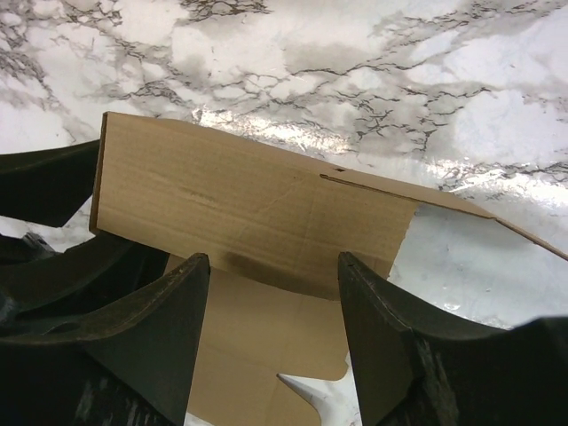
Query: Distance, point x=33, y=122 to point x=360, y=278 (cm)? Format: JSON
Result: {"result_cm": 33.1}
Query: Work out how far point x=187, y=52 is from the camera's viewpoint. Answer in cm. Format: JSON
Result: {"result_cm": 25.8}
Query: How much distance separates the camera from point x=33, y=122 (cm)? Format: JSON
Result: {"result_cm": 30.5}
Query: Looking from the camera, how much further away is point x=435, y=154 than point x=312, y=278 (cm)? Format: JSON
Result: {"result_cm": 6.4}
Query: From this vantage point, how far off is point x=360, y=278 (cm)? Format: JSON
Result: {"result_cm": 11.0}
